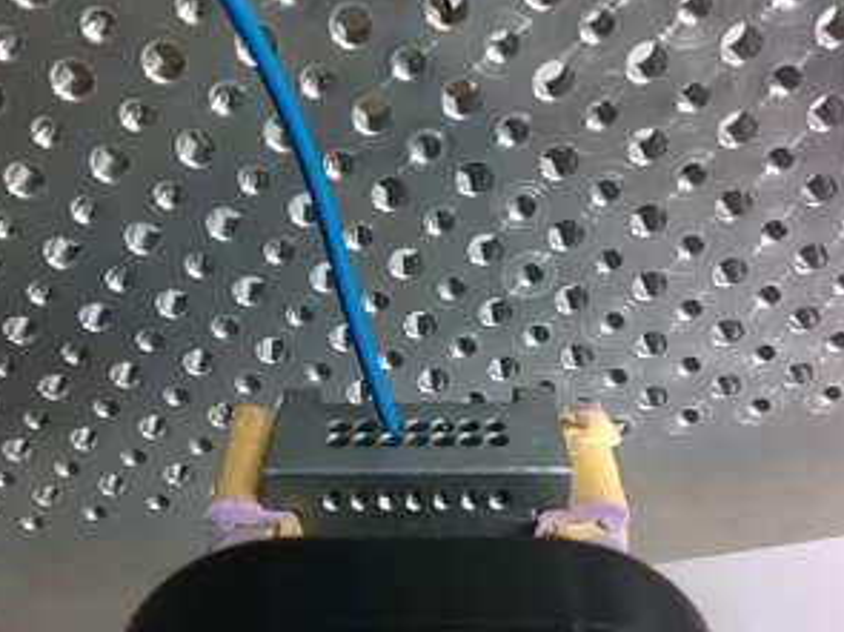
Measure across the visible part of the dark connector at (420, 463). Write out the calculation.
Physical span ≈ 3.9 cm
Opposite edges: (264, 463), (567, 463)
Apparent span = 567 − 264 = 303 px
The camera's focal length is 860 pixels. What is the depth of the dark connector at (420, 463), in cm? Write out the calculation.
Distance = focal length × physical span ÷ apparent span = 860 × 3.9 ÷ 303 = 11.1 cm
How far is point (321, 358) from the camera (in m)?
0.230
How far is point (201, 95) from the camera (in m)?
0.184
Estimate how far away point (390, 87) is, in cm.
18.4
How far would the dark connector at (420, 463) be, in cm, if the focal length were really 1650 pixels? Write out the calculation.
Distance = focal length × physical span ÷ apparent span = 1650 × 3.9 ÷ 303 = 21.2 cm
